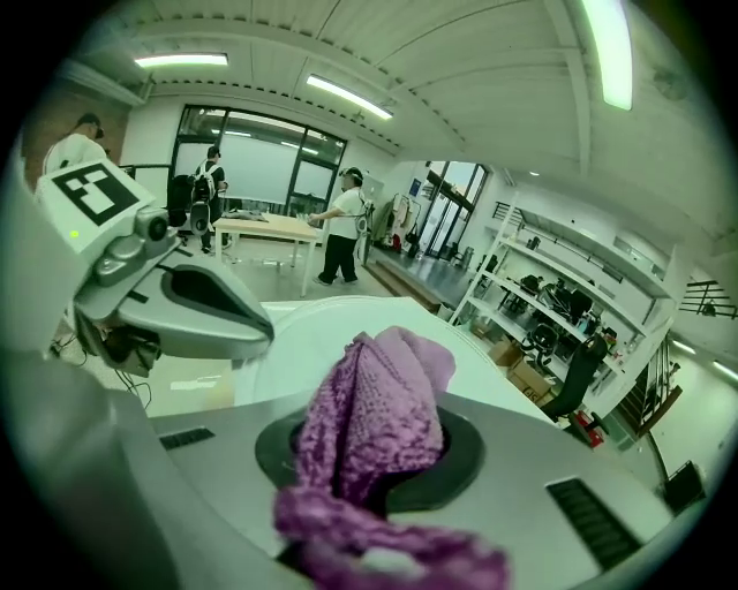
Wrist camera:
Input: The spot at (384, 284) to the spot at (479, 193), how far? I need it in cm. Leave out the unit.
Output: 633.6
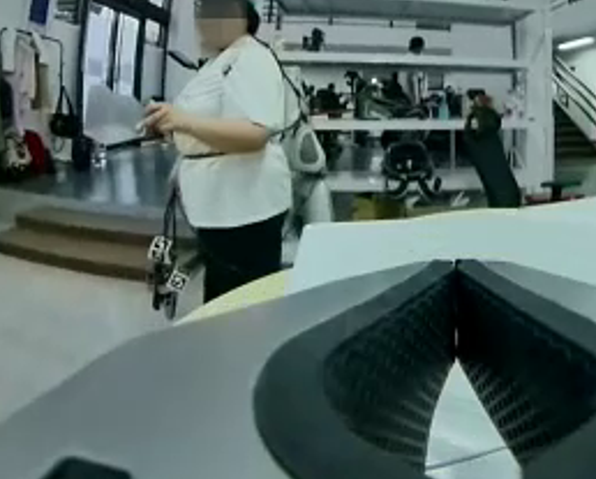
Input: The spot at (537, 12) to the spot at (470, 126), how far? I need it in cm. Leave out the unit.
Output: 128.1
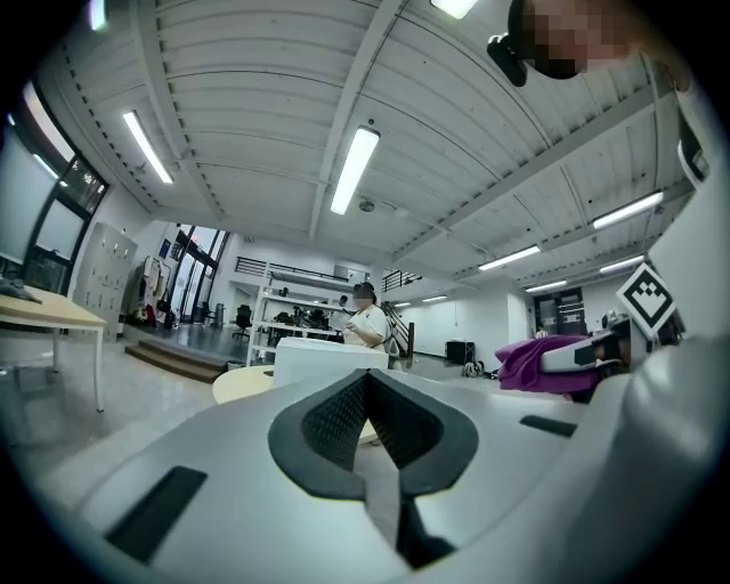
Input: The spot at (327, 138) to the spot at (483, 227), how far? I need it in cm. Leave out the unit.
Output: 265.4
